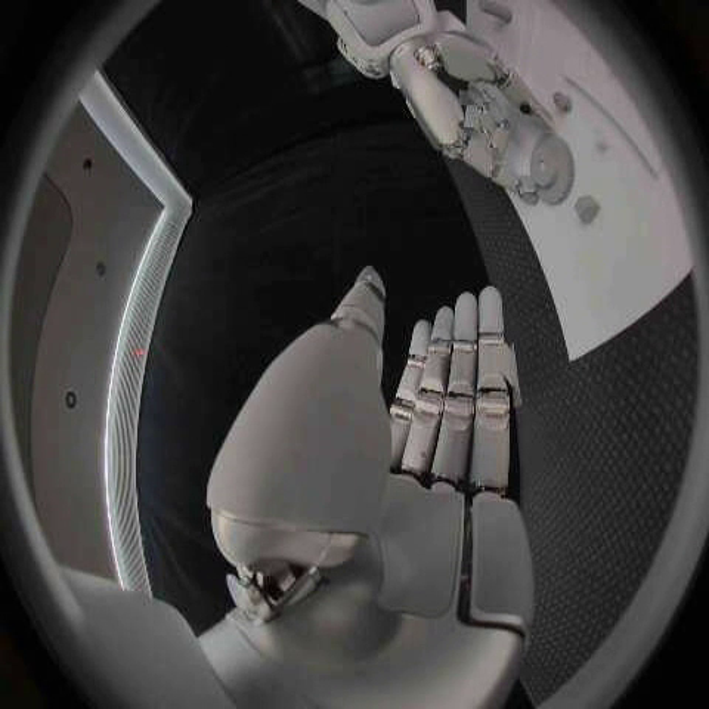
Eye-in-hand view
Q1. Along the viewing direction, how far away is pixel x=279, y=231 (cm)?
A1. Roughly 89.2 cm.

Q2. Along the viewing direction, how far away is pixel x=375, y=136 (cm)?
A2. Roughly 100.0 cm.

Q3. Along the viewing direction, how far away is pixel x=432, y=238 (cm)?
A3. Roughly 73.3 cm.

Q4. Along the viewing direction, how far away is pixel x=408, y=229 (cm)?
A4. Roughly 76.4 cm.

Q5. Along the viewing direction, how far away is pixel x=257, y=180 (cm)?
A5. Roughly 107.4 cm.

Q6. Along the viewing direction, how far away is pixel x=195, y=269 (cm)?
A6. Roughly 96.7 cm.

